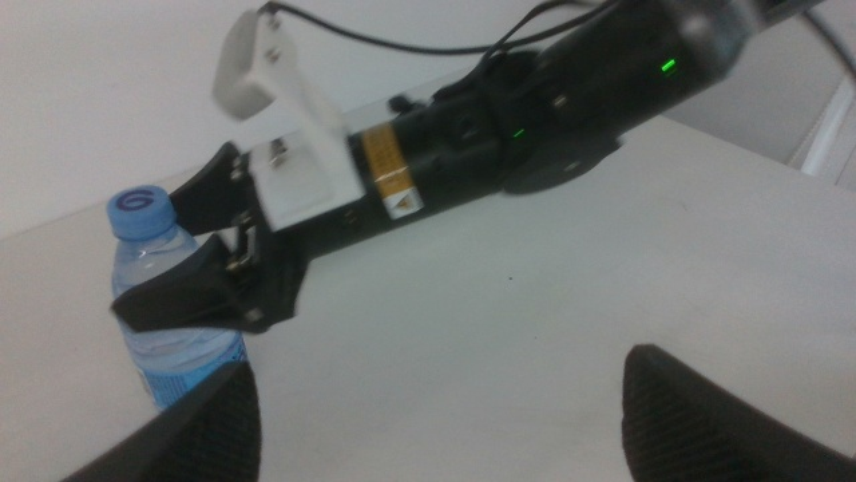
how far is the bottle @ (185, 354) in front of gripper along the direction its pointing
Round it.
about 0.21 metres
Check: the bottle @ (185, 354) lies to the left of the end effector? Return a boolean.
true
